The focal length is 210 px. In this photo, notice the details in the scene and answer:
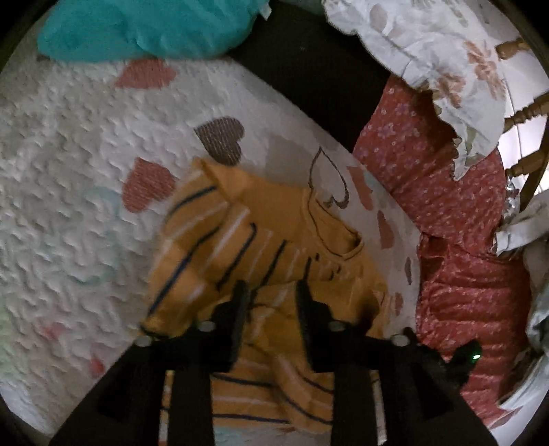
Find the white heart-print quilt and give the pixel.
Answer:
(75,191)

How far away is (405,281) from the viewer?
477 mm

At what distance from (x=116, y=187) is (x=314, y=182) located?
11.16 inches

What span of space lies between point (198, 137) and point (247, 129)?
8.0 cm

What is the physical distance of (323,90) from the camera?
1.161ft

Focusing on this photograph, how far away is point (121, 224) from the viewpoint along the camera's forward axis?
16.5 cm

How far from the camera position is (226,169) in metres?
0.227

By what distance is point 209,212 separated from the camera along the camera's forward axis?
0.201 meters

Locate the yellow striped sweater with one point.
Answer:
[260,247]

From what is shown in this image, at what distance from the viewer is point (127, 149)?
18.0 centimetres

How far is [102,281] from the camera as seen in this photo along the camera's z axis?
5.47 inches

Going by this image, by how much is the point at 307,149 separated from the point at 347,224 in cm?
15.1

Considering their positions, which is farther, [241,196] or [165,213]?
[241,196]

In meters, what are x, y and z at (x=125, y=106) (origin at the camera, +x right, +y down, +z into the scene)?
(-0.183, -0.152, 0.180)

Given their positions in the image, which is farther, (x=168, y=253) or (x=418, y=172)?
(x=418, y=172)

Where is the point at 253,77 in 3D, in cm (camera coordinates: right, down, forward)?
(-3.8, -29.9, 33.6)

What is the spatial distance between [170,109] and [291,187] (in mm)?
196

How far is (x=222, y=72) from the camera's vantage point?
283 mm

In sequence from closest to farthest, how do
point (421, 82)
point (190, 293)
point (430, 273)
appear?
1. point (190, 293)
2. point (421, 82)
3. point (430, 273)
